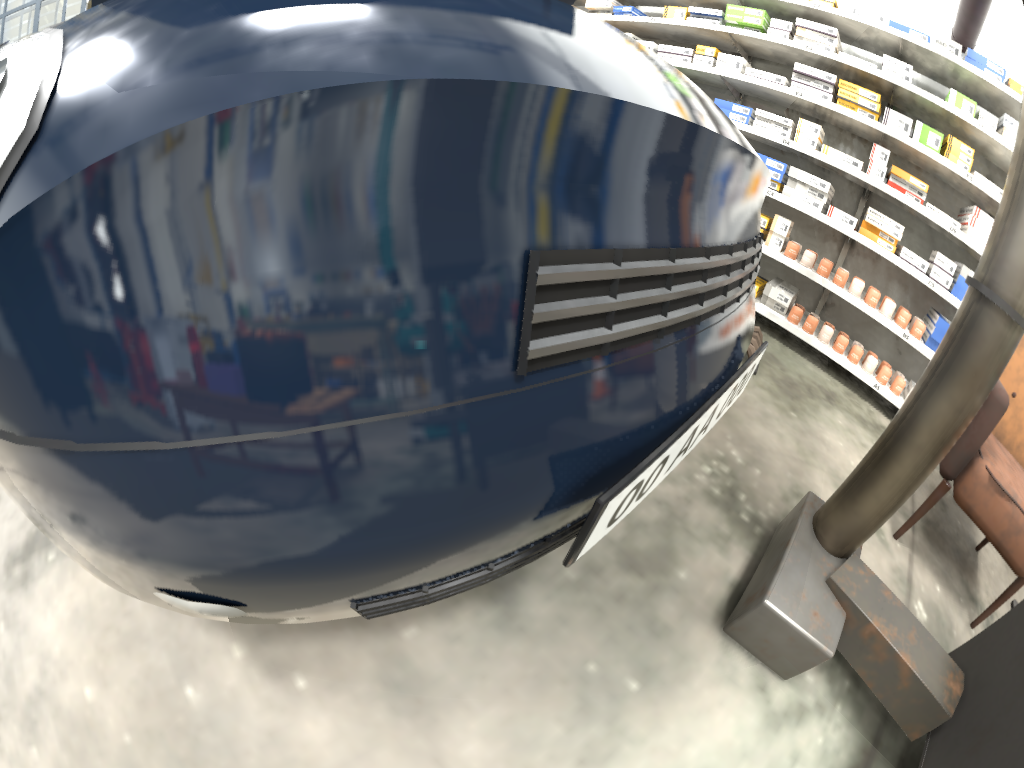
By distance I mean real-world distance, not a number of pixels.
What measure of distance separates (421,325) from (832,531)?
0.96m

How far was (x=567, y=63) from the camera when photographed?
189mm

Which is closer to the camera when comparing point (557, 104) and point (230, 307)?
point (230, 307)

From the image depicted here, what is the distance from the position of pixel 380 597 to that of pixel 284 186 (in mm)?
359

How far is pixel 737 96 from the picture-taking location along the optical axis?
1.87 m

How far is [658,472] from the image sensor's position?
0.39 meters

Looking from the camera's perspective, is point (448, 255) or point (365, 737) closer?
point (448, 255)

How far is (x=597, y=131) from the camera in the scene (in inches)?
8.14

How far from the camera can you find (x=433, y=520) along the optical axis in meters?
0.25

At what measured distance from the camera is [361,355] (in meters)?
0.20

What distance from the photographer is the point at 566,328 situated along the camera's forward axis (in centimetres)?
26.0

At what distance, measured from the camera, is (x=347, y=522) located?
0.743 feet

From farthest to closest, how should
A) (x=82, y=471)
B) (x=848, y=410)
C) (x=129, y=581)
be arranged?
1. (x=848, y=410)
2. (x=129, y=581)
3. (x=82, y=471)

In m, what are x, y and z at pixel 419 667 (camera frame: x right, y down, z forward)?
(-0.162, 0.496, 0.571)

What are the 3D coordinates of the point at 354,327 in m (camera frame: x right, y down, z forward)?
(-0.081, -0.029, 0.194)

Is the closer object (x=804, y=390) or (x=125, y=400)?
(x=125, y=400)

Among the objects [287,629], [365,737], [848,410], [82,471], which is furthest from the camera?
[848,410]

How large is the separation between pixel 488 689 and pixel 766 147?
3025mm

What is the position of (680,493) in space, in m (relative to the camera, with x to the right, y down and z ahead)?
(0.450, 0.293, 0.985)

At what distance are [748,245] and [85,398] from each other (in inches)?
25.62

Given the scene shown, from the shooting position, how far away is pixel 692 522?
91.1cm

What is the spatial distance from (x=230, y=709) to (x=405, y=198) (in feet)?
2.67

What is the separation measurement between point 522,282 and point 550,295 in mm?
21
